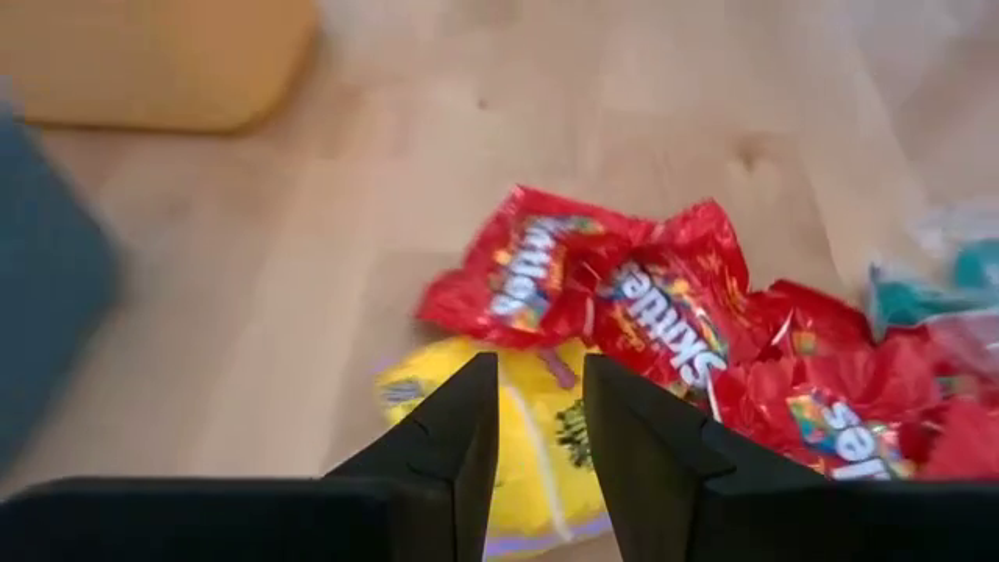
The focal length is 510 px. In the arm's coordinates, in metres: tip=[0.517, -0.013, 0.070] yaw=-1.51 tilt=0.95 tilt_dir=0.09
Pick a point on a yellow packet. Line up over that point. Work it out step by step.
Yellow packet: pixel (531, 445)
Going straight down, the gripper lands at: (544, 453)
Error right in the picture ≈ -0.004 m
Error up in the picture ≈ 0.002 m
Picture right, in the arm's axes = (cos(yaw), sin(yaw)) = (cos(-1.51), sin(-1.51)) = (0.061, -0.998)
Picture up, in the arm's axes = (-sin(yaw), cos(yaw)) = (0.998, 0.061)
Move = error right × picture right + error up × picture up = -0.004 × (0.061, -0.998) + 0.002 × (0.998, 0.061) = (0.002, 0.004) m
New position = tip + move = (0.517, -0.013) + (0.002, 0.004) = (0.519, -0.009) m
Distance to move = √(0.002² + 0.004²) = 0.004 m
Lined up before the move (within 0.02 m)? 0.004 < 0.02, so yes
